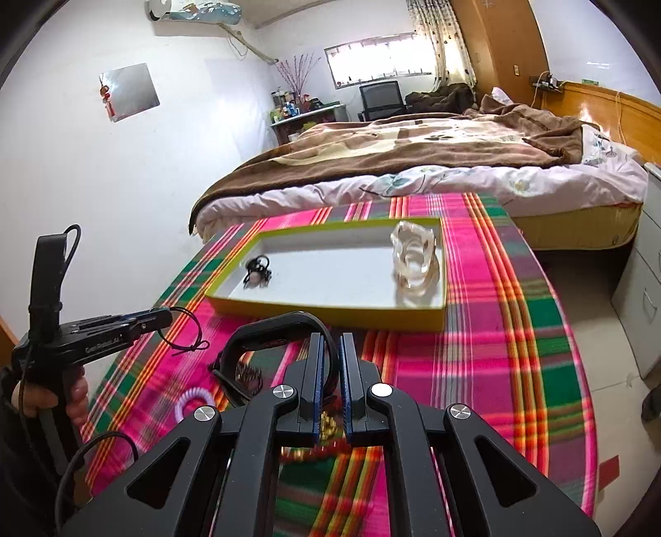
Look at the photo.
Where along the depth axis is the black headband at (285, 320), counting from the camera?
~12.8 cm
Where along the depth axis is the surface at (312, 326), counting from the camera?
~12.5 cm
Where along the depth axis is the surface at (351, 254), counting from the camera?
~32.9 cm
